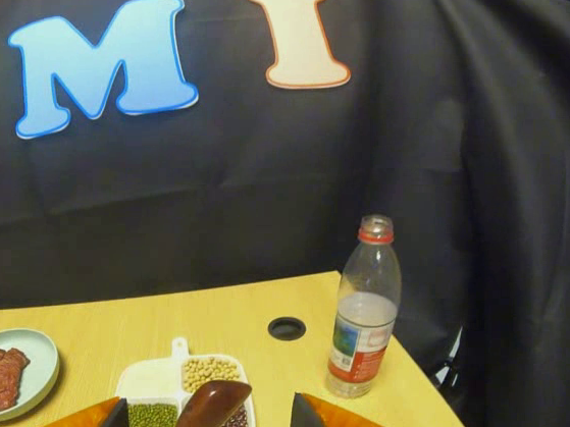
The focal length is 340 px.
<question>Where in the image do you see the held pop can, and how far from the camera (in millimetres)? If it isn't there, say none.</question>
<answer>none</answer>
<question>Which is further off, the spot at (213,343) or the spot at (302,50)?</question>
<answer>The spot at (302,50).</answer>
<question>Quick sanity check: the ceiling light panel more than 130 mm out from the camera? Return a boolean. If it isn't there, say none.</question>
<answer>none</answer>
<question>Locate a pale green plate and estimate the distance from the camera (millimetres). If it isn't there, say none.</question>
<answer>(42,355), 321 mm</answer>
